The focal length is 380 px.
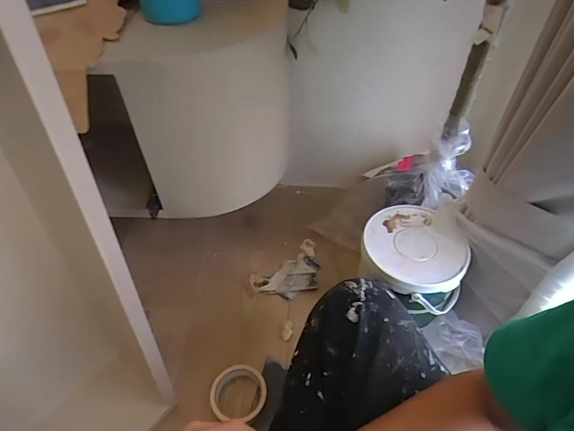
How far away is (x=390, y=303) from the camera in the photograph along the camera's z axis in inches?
21.28

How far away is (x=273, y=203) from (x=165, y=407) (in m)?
0.541

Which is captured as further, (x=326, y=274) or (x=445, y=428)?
(x=326, y=274)

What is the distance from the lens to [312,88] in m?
0.850

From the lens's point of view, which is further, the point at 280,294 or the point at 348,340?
the point at 280,294

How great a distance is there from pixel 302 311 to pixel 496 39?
23.35 inches

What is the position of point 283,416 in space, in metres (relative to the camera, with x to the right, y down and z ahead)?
(-0.006, 0.287, 0.542)

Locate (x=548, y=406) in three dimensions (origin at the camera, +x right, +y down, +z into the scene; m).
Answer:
(0.199, 0.146, 0.289)

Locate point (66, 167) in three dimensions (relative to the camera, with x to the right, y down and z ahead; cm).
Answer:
(-18.4, -4.0, 31.6)

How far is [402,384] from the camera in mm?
485

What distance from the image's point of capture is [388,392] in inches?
18.86

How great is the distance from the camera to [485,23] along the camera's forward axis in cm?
56.6

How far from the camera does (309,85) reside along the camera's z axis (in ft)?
2.719

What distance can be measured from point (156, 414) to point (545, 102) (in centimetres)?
70.0

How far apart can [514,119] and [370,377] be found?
0.360 metres

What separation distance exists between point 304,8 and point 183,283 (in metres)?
0.611

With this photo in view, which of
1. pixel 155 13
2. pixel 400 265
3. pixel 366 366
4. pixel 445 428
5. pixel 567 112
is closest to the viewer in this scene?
pixel 567 112

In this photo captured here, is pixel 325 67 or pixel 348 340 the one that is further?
pixel 325 67

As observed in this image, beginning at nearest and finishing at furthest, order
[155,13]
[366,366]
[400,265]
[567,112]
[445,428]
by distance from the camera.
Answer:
[567,112] < [445,428] < [366,366] < [400,265] < [155,13]

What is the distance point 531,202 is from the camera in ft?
1.637

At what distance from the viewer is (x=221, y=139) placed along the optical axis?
84.2 cm

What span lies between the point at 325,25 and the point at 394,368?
62.2cm

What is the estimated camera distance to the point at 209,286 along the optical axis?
2.781 feet
